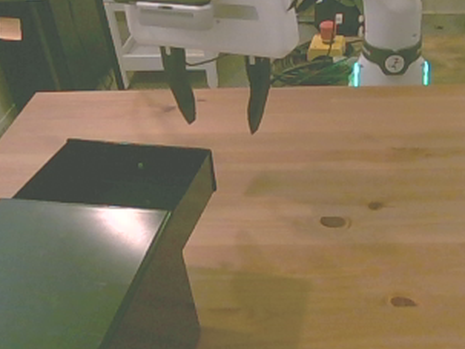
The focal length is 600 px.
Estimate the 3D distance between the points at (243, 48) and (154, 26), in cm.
11.1
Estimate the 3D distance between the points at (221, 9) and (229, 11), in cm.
0.9
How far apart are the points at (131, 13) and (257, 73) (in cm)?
15.7
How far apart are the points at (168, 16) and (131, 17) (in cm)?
4.9
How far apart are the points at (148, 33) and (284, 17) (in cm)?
17.0
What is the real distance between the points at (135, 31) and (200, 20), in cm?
8.9
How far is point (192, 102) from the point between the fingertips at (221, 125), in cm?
4.6
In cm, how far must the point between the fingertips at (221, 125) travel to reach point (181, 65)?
8.2
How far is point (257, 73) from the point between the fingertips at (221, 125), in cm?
9.7
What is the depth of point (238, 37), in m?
0.62
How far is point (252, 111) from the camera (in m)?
0.66
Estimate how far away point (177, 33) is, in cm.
64.9
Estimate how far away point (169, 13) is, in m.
0.64
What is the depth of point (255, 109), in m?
0.66
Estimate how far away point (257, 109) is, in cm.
66.4
